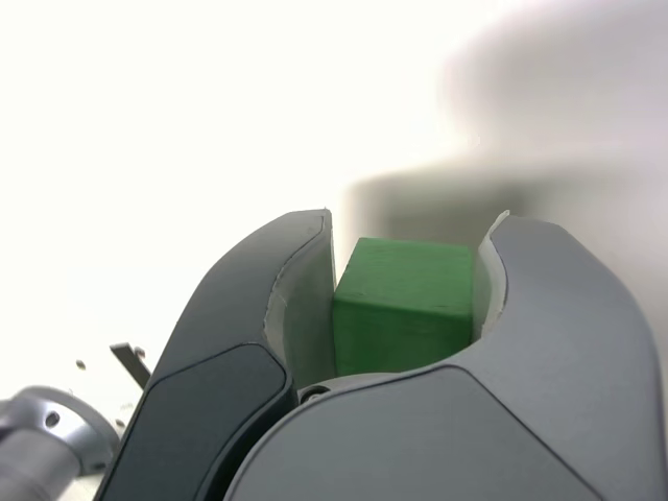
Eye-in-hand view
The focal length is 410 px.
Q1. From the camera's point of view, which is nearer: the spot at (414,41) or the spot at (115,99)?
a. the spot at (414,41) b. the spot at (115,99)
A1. a. the spot at (414,41)

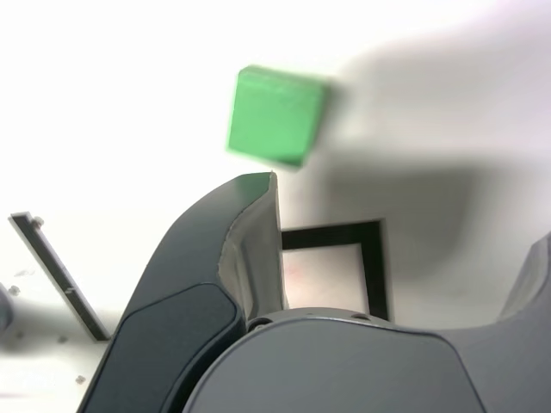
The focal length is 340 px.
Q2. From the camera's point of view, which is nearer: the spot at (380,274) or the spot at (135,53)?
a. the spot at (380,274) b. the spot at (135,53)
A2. b. the spot at (135,53)

